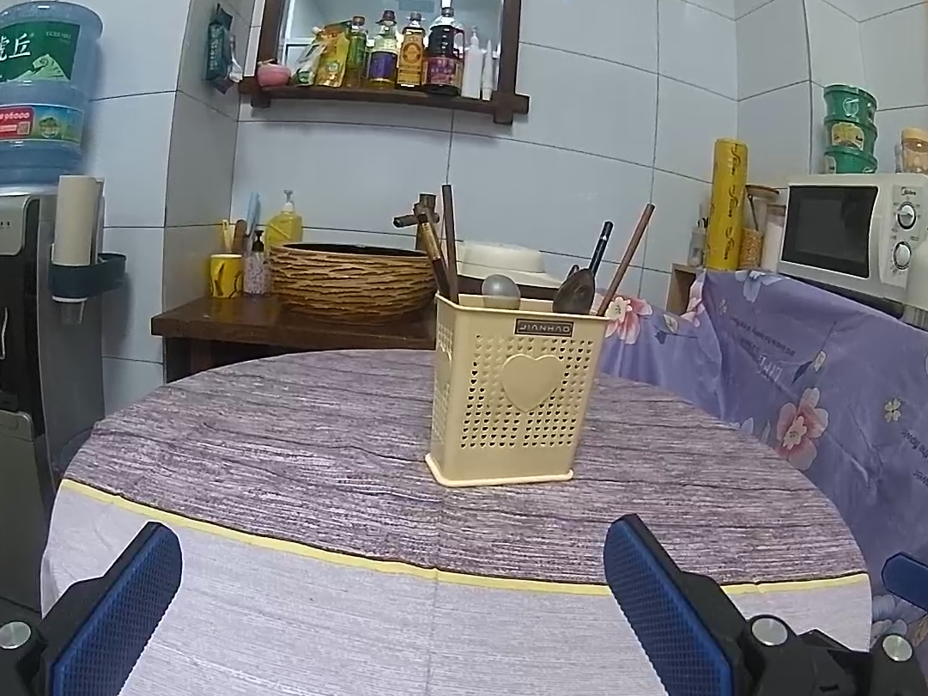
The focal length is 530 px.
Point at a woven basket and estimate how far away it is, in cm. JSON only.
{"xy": [336, 282], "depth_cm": 100.4}
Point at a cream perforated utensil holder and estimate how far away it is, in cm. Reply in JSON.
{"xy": [512, 375], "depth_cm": 41.9}
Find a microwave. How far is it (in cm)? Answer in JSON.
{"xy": [822, 239], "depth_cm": 82.1}
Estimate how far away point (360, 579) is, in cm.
31.4
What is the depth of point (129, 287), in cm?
104.7
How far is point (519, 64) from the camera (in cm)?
124.6
